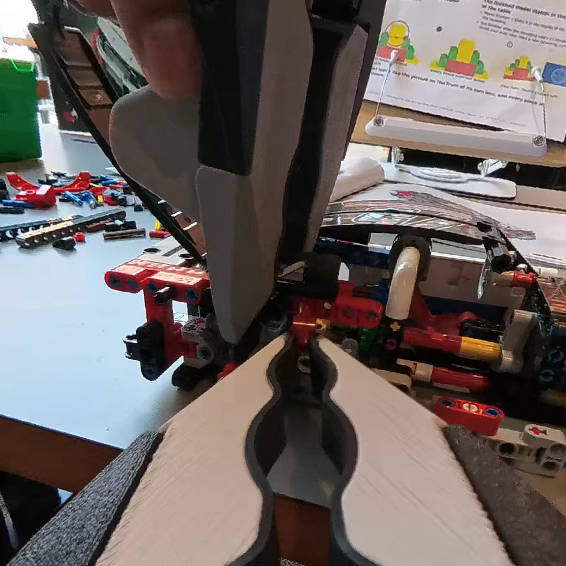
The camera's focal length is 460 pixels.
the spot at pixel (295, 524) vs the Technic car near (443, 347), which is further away the Technic car near (443, 347)
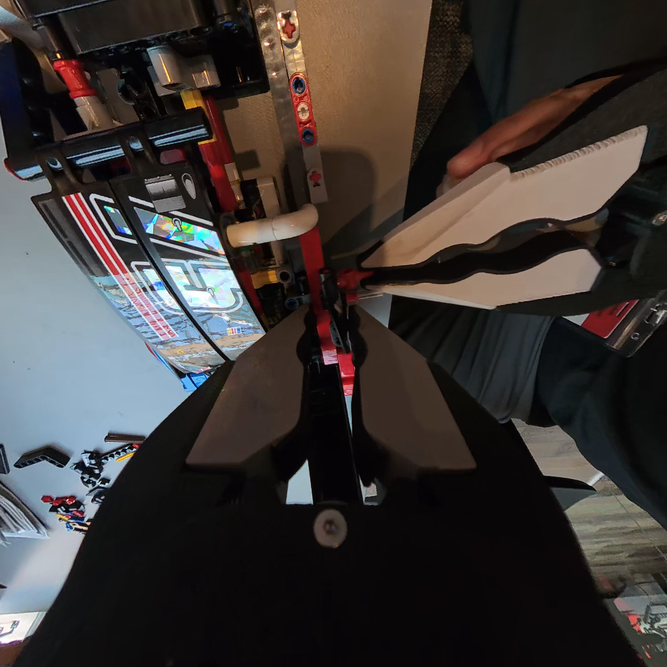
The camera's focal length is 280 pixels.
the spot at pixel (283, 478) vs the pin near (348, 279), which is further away the pin near (348, 279)
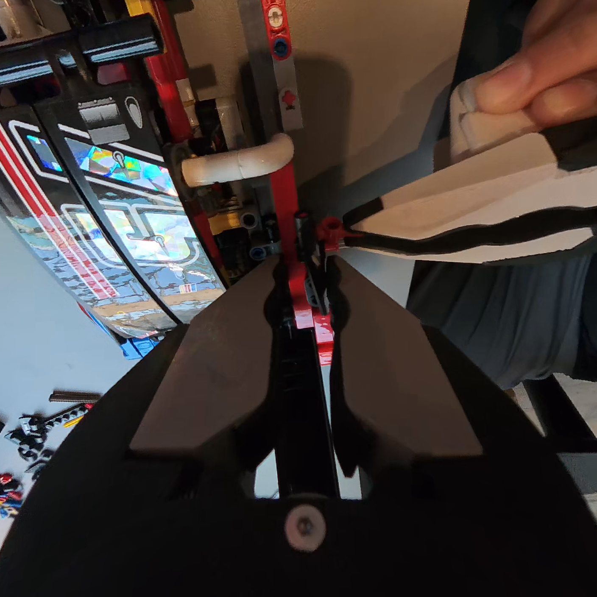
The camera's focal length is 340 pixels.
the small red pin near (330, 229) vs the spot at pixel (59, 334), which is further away the spot at pixel (59, 334)
